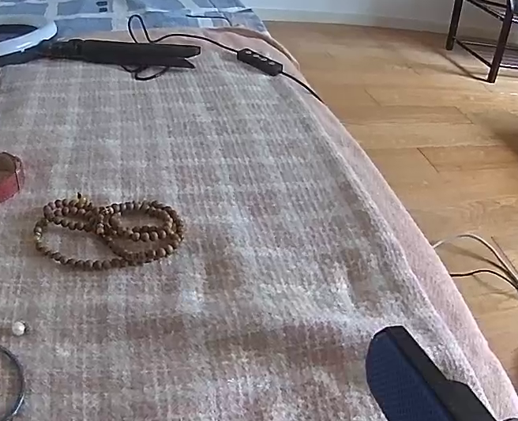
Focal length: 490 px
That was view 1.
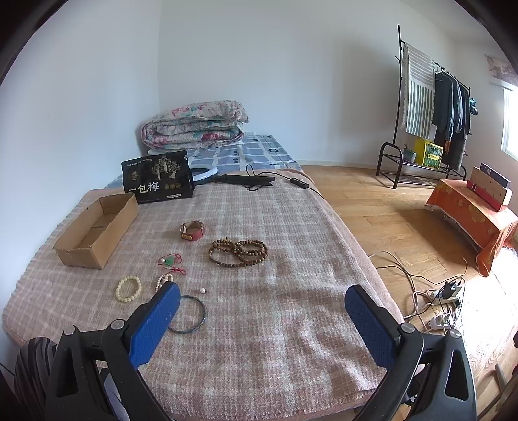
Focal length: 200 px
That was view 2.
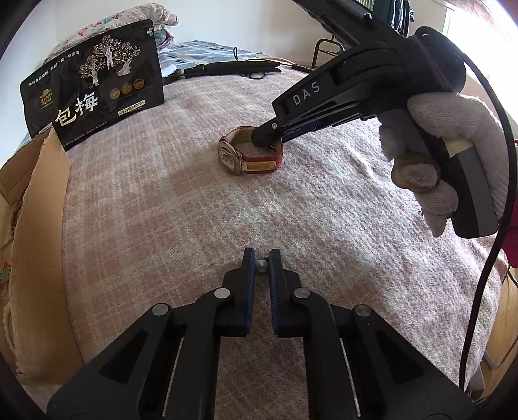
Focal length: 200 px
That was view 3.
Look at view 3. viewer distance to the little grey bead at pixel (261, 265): 119 millimeters
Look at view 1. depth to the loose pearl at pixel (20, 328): 282 millimeters
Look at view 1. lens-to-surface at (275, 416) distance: 271 millimeters
